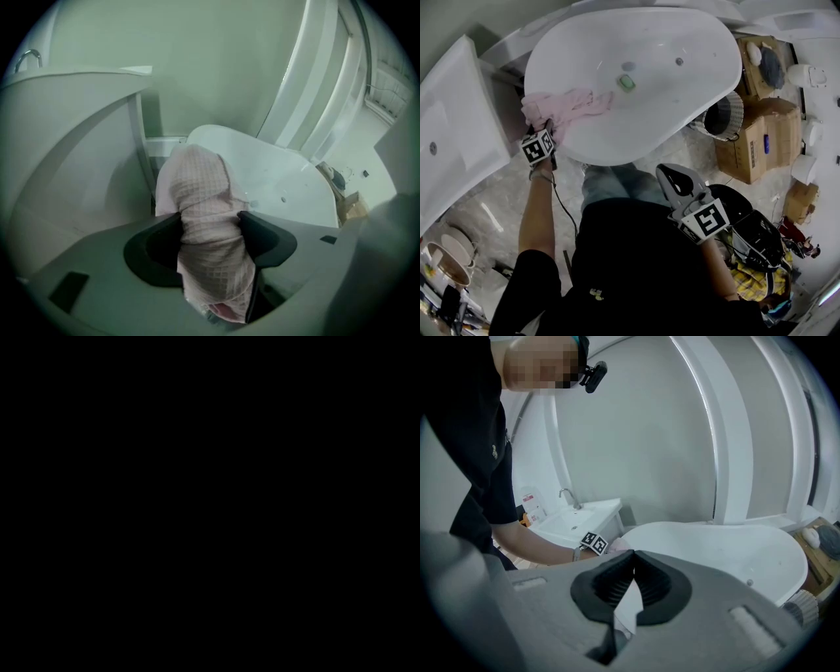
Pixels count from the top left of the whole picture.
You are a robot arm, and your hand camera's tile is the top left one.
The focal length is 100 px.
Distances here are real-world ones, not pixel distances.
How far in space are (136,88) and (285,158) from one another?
1034 mm

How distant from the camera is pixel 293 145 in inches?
43.72

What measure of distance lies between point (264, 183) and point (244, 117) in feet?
2.064

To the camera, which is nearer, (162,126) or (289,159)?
(162,126)

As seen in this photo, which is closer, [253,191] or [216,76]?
[216,76]

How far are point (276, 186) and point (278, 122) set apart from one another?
672mm

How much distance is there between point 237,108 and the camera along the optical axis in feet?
1.992

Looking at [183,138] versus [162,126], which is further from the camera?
[183,138]

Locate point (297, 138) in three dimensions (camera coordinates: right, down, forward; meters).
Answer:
(1.110, -0.356, 1.028)

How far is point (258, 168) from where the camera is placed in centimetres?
71.2

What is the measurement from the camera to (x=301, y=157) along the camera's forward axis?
2.697ft

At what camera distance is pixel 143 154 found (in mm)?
387

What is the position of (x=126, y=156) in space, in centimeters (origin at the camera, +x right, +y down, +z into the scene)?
(-29.0, -2.9, 27.9)

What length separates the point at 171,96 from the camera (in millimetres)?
446

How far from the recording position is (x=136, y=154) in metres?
0.358

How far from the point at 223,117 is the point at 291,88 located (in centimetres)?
55.5

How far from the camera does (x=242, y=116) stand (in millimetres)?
662
